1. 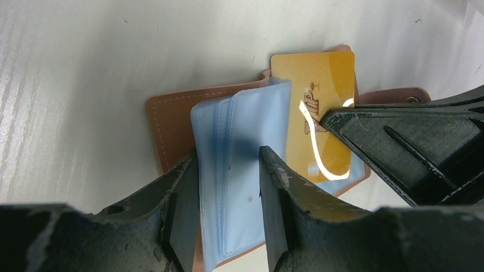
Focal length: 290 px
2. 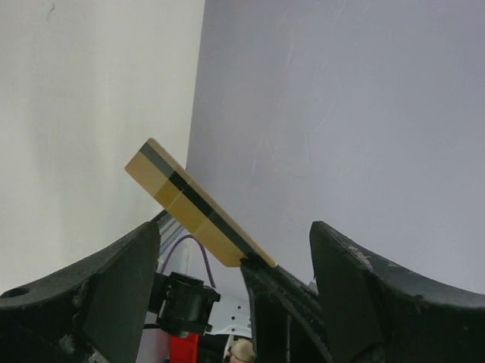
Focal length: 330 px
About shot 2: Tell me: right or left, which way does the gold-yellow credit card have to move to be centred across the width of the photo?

Right.

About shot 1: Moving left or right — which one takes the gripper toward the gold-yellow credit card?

Right.

